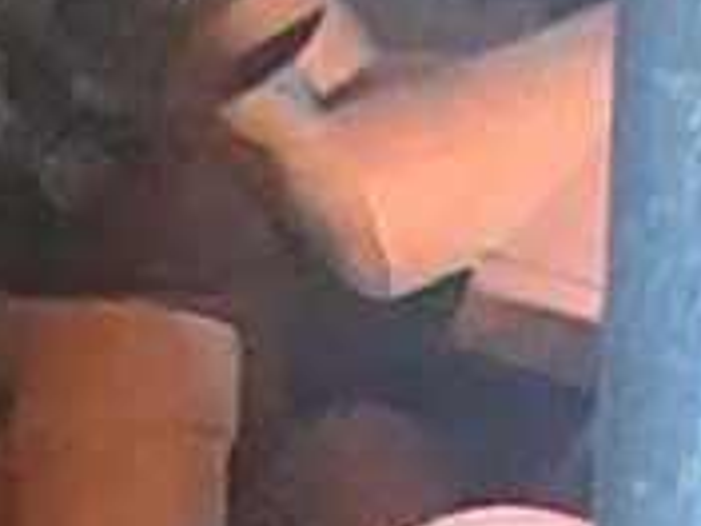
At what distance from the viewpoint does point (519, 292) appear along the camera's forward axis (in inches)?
30.13

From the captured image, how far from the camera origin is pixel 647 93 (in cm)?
26.5

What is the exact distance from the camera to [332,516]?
833mm

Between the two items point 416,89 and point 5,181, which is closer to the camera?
point 416,89

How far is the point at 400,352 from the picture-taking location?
81.0cm

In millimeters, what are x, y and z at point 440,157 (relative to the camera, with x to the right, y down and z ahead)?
(28, -33, 764)

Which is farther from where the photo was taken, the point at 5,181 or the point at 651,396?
the point at 5,181

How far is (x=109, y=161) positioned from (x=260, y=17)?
26.1cm

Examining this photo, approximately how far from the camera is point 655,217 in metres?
0.269

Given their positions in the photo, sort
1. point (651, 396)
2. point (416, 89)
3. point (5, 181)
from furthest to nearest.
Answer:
1. point (5, 181)
2. point (416, 89)
3. point (651, 396)

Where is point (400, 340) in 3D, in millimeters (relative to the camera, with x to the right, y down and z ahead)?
(16, 26, 808)

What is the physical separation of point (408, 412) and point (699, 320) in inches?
21.33

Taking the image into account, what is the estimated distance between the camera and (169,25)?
1.066 m

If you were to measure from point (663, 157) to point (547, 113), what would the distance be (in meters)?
0.480

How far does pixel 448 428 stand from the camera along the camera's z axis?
798 mm

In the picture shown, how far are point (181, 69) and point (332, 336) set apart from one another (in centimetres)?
26.5

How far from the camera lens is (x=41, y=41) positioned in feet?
3.650

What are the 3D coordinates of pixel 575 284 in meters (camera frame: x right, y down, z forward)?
(0.069, 0.007, 0.750)

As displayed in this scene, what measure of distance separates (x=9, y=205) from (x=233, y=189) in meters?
0.135

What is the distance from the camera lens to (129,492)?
660 millimetres

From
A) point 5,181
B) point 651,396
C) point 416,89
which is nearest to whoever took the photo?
point 651,396

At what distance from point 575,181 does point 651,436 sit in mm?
453
